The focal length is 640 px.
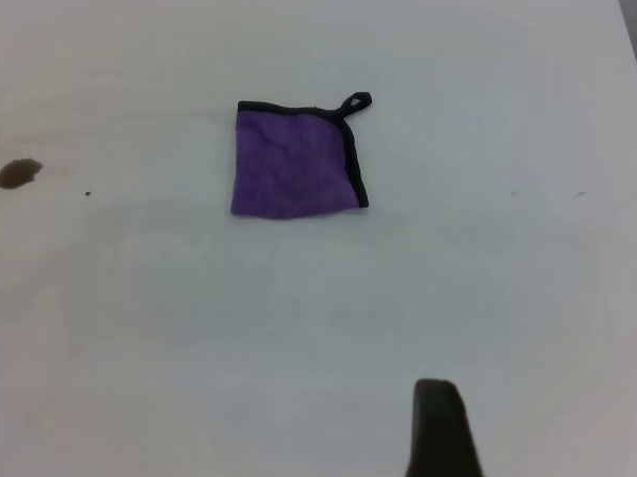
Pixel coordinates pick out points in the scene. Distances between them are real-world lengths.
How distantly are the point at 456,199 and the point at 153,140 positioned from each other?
0.913ft

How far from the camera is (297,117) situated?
0.591m

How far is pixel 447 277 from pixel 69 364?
0.991 feet

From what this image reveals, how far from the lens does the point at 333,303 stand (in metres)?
0.513

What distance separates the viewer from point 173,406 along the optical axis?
470 millimetres

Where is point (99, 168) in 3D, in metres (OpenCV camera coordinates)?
(-0.194, -0.062, 0.574)

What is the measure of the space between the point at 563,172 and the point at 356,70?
218 mm

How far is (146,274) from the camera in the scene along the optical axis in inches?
20.58

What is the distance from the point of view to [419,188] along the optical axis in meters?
0.569

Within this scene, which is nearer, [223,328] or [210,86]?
[223,328]

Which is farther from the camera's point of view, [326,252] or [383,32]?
[383,32]

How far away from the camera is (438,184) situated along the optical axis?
57.1 cm

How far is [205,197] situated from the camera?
561 millimetres

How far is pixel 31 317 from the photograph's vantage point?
504 mm

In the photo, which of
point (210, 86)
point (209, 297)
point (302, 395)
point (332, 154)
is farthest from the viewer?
point (210, 86)

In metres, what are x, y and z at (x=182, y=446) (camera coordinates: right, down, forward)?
(-0.097, 0.148, 0.456)

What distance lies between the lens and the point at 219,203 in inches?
21.98

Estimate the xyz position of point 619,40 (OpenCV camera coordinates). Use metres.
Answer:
(0.305, -0.201, 0.660)

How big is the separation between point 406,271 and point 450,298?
41 mm

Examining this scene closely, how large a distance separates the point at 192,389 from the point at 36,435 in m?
0.112

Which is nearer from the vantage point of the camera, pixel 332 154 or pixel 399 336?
pixel 399 336

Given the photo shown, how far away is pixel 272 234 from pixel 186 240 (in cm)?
7.2

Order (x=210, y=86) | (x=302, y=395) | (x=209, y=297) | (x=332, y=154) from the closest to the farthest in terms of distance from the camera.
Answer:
(x=302, y=395) < (x=209, y=297) < (x=332, y=154) < (x=210, y=86)
